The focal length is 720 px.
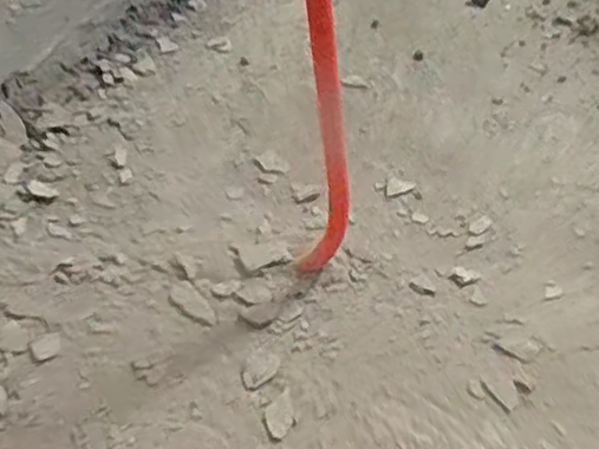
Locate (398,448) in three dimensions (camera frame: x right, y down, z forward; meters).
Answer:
(0.084, 0.188, 0.614)

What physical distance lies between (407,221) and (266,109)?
26.7 cm

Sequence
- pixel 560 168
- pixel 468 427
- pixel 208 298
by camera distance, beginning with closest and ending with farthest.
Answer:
pixel 468 427
pixel 208 298
pixel 560 168

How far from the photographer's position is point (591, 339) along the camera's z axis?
0.678 meters

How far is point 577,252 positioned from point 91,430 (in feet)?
1.656

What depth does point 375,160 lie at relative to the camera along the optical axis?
2.813 feet

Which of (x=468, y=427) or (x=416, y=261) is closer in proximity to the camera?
(x=468, y=427)

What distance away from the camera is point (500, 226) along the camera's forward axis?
30.71 inches

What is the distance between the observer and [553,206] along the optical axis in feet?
2.633

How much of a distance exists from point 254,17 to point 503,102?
398mm

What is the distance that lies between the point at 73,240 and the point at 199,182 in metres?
0.153

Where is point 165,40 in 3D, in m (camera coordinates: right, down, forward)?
(-0.189, -0.261, 1.026)

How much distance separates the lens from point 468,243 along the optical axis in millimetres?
763

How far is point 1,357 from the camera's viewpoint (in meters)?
0.667

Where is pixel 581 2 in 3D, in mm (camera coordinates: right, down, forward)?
(438, -343, 1093)

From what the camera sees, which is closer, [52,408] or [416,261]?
[52,408]

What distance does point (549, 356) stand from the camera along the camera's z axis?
2.198 ft

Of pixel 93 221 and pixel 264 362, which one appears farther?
pixel 93 221

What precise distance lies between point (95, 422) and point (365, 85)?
54.3 centimetres

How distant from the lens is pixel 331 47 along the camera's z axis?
0.605m

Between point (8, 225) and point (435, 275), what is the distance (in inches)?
17.69

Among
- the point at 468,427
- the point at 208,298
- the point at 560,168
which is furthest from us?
the point at 560,168

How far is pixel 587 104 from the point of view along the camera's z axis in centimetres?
92.0
